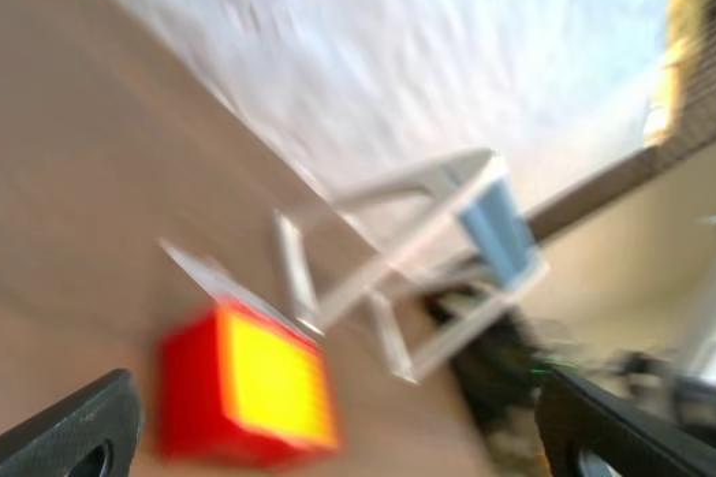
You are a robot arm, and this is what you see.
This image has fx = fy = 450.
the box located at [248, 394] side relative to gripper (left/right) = left
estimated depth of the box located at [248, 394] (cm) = 27
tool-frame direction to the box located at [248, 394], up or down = down
